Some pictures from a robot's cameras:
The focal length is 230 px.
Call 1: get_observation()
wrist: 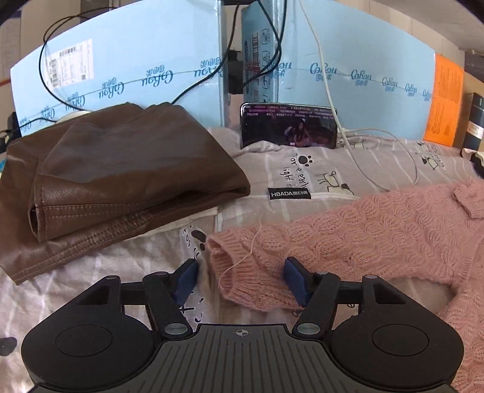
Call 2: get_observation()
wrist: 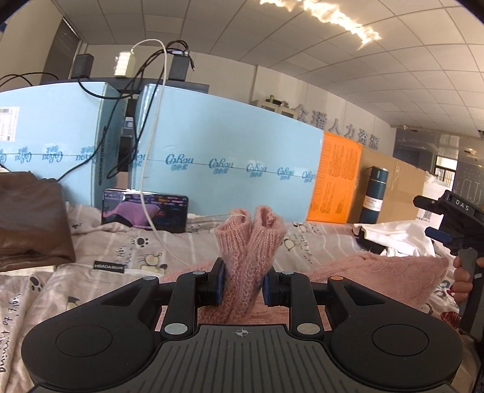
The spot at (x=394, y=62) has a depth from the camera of 2110 millimetres.
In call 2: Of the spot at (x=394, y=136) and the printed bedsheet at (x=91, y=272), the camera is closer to the printed bedsheet at (x=91, y=272).
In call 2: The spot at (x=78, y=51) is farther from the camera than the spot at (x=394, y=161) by 1729 millimetres.
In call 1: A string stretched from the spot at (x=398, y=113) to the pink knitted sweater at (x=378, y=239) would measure 392 millimetres.
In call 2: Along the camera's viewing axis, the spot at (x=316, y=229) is 591 millimetres out.
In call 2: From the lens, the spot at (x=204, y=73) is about 3556 millimetres away.
